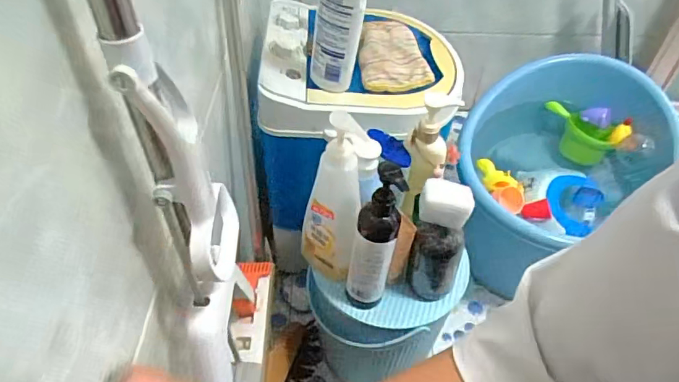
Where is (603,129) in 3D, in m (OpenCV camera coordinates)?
(0.604, -0.141, 1.106)

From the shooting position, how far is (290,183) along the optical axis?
0.909 metres

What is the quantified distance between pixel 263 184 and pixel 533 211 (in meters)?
0.515

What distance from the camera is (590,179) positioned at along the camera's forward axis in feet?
3.340

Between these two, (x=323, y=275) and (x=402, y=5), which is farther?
(x=402, y=5)

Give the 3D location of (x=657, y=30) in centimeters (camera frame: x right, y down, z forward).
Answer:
(91.3, -46.1, 138.9)

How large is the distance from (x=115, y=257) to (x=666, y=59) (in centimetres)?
150.6

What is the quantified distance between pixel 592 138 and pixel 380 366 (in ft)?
2.249

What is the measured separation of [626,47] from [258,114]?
1.123 metres

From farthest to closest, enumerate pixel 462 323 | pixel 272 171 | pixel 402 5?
1. pixel 402 5
2. pixel 462 323
3. pixel 272 171

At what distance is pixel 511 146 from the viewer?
1194 millimetres

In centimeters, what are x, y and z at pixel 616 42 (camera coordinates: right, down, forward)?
(75.1, -40.3, 131.0)

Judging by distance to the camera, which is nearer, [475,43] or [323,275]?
[323,275]

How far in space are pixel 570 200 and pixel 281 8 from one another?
0.701m

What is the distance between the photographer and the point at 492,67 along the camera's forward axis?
144.6 cm

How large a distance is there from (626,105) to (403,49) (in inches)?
23.57

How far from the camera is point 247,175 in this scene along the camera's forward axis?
78.7 cm

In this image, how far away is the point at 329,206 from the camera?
65.1cm

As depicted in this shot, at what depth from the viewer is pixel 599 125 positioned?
3.656 feet

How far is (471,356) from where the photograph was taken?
1.179 ft

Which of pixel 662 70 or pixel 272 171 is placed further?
pixel 662 70

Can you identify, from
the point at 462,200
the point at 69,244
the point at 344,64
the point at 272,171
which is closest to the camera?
the point at 69,244

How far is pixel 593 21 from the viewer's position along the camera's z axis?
1.346 m
